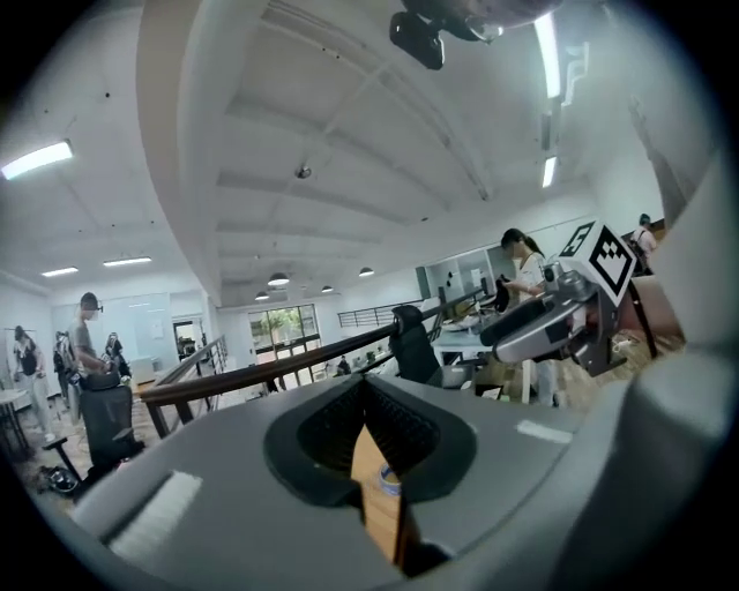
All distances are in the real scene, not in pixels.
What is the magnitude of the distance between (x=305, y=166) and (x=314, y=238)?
3.617 m

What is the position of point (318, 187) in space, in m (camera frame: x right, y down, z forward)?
(-1.091, -2.263, 3.243)

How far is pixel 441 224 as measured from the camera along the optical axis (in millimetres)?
5506

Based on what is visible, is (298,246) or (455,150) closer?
(455,150)

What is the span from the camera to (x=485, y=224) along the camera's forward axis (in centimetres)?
456.1

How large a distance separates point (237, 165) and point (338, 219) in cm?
299.6

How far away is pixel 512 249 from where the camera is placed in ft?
4.238

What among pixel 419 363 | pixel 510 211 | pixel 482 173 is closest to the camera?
pixel 419 363

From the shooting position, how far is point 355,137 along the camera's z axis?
2.185 meters

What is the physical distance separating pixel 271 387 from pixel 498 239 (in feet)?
32.575

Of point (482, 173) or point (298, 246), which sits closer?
point (482, 173)

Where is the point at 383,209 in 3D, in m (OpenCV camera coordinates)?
(0.388, -2.472, 4.710)

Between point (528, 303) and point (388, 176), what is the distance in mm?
3994

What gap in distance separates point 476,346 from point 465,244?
491.2 cm

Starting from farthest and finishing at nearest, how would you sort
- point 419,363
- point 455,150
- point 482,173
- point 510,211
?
point 510,211 > point 482,173 > point 455,150 > point 419,363

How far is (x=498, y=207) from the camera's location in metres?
4.172

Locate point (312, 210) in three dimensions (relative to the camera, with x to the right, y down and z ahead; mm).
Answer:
(-1447, -2125, 4004)

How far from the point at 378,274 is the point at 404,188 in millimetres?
3807

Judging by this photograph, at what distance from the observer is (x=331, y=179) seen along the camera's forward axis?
308.5 cm

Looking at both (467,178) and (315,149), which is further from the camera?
(467,178)

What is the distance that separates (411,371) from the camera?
39.47 inches

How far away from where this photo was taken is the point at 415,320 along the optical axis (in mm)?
1196

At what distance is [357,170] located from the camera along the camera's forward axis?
297.7 centimetres
